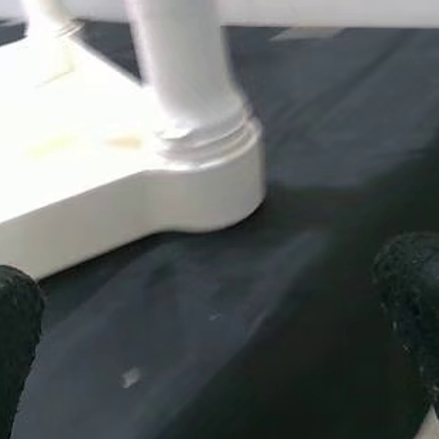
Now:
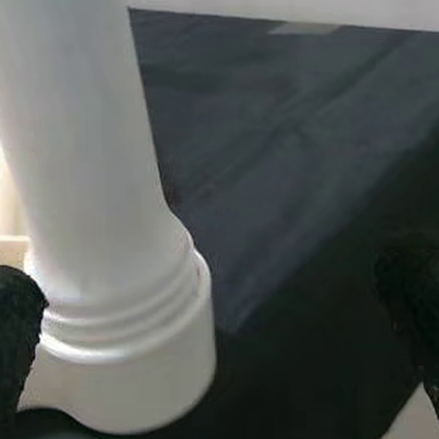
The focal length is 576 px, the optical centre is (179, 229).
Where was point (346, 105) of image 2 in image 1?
[351, 107]
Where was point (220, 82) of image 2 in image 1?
hidden
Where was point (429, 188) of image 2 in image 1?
[438, 186]
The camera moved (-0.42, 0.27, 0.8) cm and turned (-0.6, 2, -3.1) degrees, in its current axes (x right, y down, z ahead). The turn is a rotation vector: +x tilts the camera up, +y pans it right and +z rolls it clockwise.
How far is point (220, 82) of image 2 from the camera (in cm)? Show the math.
In image 1: hidden, so can't triangulate
Depth by eye ≈ 44.9 cm
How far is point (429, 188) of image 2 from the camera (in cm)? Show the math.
In image 1: (438, 186)
Lens distortion: small
Corrected for the turn = (438, 186) rotated by (0.6, -2, 3.1) degrees = (416, 194)
Disparity in x = 416 − 429 = -13 px
Pixels from centre = 416 − 179 = 237 px
Depth = (focal length × move right − pixels from centre × move ahead) / disparity = (576 × (-0.42) − 237 × 0.8) / (-13) = (-241.92 − 189.6) / (-13) = -431.52 / (-13) = 33.2 cm
